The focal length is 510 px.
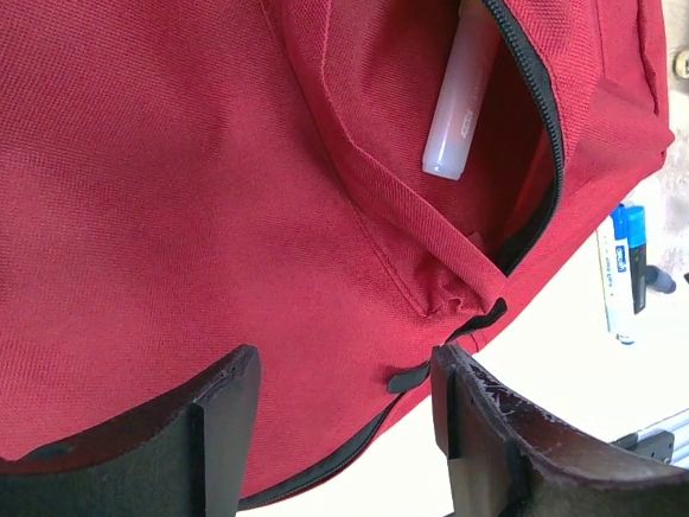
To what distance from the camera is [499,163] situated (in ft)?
0.853

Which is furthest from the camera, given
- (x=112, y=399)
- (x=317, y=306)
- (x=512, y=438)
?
(x=317, y=306)

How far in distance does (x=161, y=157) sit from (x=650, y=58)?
0.292 meters

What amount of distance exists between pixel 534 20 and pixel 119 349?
0.194 metres

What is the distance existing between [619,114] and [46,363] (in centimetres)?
28.9

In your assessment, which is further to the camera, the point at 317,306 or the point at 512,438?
the point at 317,306

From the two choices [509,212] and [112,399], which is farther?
[509,212]

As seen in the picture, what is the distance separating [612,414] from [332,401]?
0.386 metres

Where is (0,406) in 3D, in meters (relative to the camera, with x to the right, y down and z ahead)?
(-0.112, 0.048, 0.171)

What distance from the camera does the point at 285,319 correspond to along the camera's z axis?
0.236m

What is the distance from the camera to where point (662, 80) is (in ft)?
1.033

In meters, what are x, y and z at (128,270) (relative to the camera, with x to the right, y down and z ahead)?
(-0.081, 0.005, 0.198)

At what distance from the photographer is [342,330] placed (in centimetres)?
24.9

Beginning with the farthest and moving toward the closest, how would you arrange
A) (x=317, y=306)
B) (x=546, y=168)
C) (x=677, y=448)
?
1. (x=677, y=448)
2. (x=317, y=306)
3. (x=546, y=168)

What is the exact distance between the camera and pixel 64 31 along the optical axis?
0.546ft

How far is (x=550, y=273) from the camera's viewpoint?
1.067 ft

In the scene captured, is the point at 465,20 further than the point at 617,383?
No

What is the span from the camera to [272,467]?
0.238 meters

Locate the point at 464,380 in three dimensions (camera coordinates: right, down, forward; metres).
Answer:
(0.026, 0.027, 0.110)

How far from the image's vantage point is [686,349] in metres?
0.570

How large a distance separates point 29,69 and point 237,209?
8.6 centimetres

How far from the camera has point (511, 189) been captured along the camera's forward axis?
0.257 meters

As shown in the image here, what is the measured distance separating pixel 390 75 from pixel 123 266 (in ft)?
0.449
